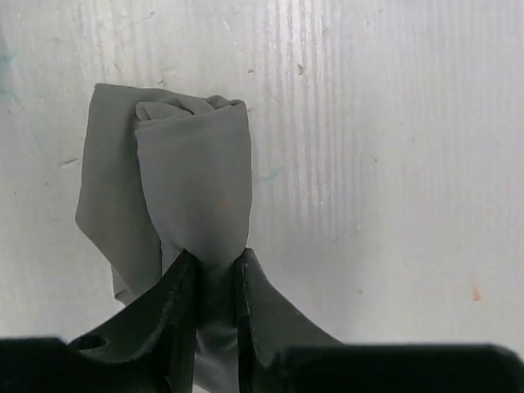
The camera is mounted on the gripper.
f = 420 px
the grey underwear roll at pixel <185, 177> horizontal offset from tool tip (m; positive means right) = -0.010
the grey underwear roll at pixel <185, 177> distance along gripper axis (m) = 0.007
